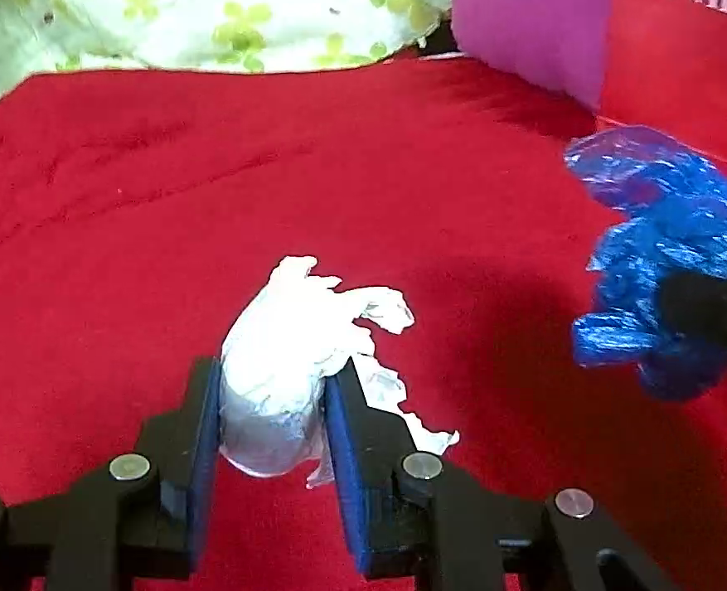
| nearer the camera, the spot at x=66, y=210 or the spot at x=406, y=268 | the spot at x=406, y=268 |
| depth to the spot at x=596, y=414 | 0.252 m |
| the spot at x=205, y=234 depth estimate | 0.393 m |
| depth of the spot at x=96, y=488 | 0.071 m |
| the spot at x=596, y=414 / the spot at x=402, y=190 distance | 0.234 m |
